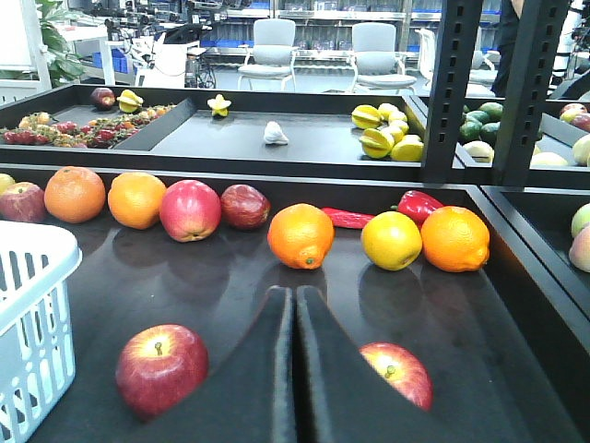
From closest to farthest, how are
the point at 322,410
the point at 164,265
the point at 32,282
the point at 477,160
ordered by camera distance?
1. the point at 322,410
2. the point at 32,282
3. the point at 164,265
4. the point at 477,160

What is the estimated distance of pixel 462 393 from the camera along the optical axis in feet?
1.473

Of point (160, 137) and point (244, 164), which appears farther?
point (160, 137)

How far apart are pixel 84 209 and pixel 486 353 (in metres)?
0.617

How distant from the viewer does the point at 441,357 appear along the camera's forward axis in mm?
494

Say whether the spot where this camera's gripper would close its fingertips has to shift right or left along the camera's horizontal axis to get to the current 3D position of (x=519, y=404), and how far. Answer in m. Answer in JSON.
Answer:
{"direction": "right", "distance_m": 0.210}

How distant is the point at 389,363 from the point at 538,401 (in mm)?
169

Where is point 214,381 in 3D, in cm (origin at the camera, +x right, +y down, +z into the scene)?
(-1.3, 2.8, 7.5)

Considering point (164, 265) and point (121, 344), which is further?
point (164, 265)

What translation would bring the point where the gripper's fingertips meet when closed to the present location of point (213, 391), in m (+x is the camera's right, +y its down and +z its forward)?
(-0.013, -0.001, -0.049)

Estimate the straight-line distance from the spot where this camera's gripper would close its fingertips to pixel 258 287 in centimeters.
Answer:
49.5

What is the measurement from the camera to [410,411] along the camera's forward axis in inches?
2.65

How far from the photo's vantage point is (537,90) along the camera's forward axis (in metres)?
0.715

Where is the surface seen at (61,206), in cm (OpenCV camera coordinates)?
(-37.4, -0.1, 73.0)

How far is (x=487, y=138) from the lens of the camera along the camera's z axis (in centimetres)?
120.6

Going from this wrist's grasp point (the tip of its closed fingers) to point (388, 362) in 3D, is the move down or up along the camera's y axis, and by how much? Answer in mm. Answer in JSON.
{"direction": "down", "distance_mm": 102}

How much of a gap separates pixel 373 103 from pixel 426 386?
120.3 centimetres

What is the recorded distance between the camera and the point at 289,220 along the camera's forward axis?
61.9 centimetres

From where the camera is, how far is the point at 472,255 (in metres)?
0.609

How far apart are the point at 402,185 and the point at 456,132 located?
0.125 m

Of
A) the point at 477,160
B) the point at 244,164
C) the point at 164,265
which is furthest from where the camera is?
the point at 477,160

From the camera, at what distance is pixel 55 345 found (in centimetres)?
39.5

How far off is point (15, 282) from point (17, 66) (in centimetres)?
124.8

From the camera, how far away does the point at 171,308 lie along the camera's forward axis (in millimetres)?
559

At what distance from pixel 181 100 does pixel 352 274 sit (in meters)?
1.090

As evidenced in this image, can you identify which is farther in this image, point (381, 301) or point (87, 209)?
point (87, 209)

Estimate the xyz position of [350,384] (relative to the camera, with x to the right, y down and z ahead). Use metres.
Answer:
(0.009, 0.029, 0.074)
